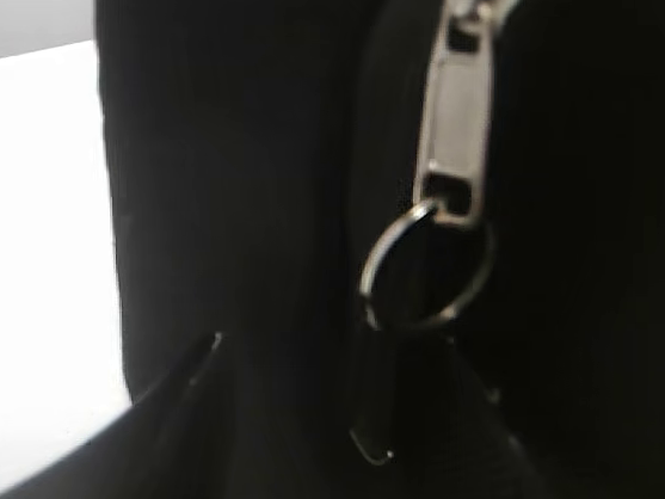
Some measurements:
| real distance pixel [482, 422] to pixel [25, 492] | 0.060 metres |
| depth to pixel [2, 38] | 0.437 metres |
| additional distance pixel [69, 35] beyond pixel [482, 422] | 0.375 metres |
